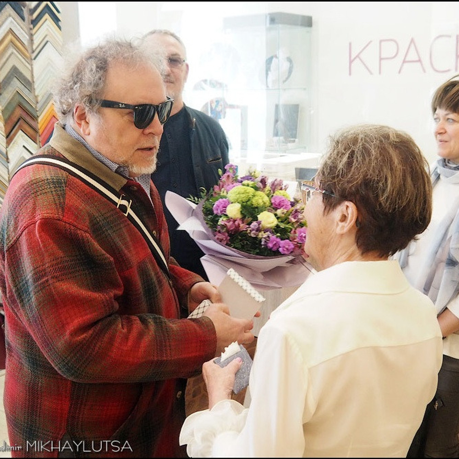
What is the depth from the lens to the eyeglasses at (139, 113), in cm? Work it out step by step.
Edge pixels: (99, 106), (173, 103)
Physical size across the view ≈ 15.5 cm
Size in the image = √((173 − 99)² + (106 − 103)²) = 74 px
Focal length ≈ 570 px
Depth = focal length × physical size / size in the image = 570 × 15.5 / 74 = 119.4 cm
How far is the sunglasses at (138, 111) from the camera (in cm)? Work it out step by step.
Edge pixels: (99, 106), (173, 103)
Physical size across the view ≈ 15.4 cm
Size in the image = √((173 − 99)² + (106 − 103)²) = 74 px
Depth = focal length × physical size / size in the image = 570 × 15.4 / 74 = 118.6 cm
